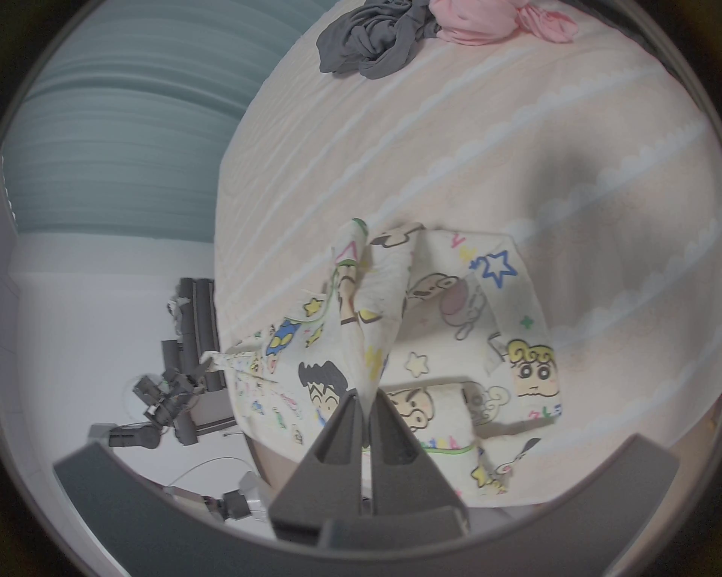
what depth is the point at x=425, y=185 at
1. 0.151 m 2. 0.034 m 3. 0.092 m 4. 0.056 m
1.
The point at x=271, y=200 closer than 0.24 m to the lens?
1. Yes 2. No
2.
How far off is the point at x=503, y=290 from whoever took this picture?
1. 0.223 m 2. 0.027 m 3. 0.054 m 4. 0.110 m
4.
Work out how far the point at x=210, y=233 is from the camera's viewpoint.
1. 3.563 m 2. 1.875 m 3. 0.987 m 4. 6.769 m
2.
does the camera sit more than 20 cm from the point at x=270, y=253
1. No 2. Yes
2.
